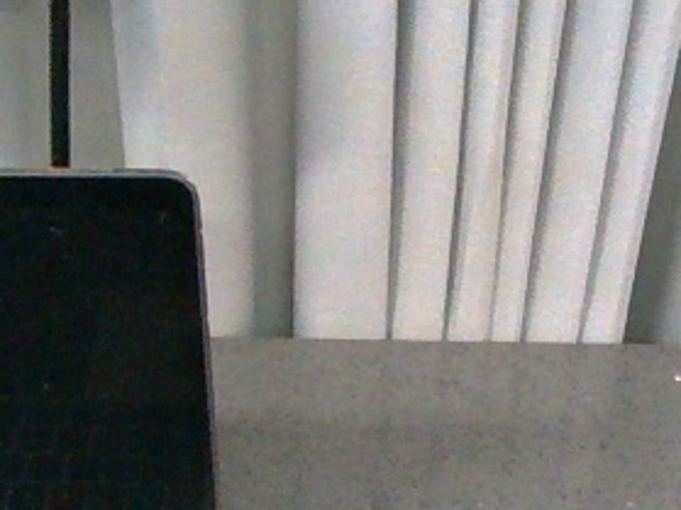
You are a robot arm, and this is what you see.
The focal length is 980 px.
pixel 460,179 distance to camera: 58.1 cm
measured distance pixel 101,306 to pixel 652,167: 37.1 cm
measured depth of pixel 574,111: 55.9 cm
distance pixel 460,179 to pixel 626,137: 9.7 cm
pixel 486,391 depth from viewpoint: 58.4 cm
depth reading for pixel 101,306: 32.2 cm
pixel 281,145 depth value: 60.6 cm
